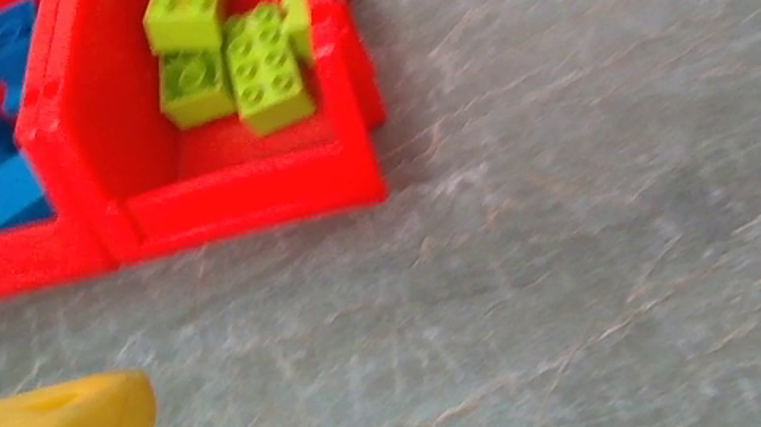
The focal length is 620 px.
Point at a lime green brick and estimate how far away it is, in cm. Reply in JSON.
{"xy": [183, 18], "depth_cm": 29.1}
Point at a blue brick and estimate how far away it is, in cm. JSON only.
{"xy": [3, 34], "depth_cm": 30.0}
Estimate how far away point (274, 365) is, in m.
0.26
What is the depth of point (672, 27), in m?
0.30
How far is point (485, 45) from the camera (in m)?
0.31
